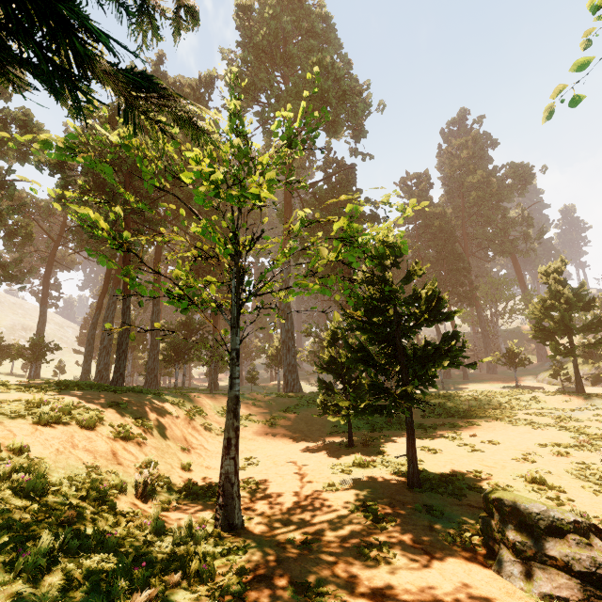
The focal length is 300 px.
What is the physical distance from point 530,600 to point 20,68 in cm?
953

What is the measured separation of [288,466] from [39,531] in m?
8.97

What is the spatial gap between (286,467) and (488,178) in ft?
183

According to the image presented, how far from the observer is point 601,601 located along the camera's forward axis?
4.75 metres

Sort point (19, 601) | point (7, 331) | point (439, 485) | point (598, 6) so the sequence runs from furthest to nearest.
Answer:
point (7, 331), point (439, 485), point (598, 6), point (19, 601)

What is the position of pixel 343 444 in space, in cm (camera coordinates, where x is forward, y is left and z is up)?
(1562, -222, -744)

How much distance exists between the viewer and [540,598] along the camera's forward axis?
4.99m

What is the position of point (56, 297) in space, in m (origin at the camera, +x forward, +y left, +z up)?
(58.22, 47.21, 0.64)

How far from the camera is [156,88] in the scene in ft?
8.47

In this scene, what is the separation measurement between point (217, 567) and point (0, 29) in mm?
7992

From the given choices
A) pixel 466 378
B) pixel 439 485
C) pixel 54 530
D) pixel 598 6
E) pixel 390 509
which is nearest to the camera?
pixel 598 6

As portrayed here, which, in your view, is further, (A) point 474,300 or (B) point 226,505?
(A) point 474,300

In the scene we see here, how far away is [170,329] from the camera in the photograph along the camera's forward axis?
113 ft

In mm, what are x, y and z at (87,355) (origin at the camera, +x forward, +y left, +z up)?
(30719, 21743, -5520)

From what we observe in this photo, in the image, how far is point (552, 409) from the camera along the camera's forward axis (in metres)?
21.6

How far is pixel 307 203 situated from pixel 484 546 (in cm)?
3842

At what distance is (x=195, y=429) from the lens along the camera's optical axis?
15.4m

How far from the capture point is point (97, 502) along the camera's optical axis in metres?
7.18

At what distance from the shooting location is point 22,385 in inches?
551

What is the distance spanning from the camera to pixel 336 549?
6.52 meters

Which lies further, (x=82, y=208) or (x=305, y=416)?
(x=305, y=416)

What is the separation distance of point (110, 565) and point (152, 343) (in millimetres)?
25249

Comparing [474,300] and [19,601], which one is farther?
[474,300]
